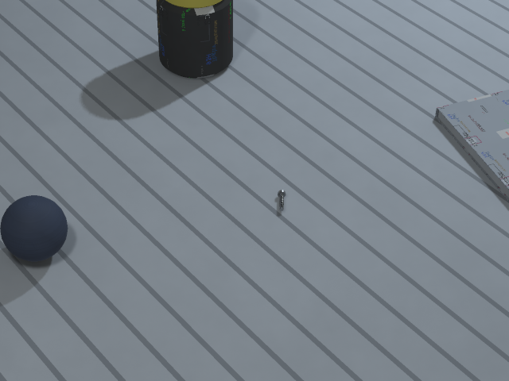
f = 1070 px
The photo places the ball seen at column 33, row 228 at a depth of 888 millimeters.
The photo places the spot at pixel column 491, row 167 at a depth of 1010 millimeters.
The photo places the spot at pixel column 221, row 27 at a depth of 1095 millimeters.
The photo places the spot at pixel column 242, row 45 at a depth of 1178 millimeters.
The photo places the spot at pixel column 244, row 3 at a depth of 1243 millimeters.
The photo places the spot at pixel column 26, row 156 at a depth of 1031 millimeters.
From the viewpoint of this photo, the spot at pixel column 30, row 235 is 888 millimeters away.
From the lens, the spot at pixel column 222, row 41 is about 1108 millimeters away.
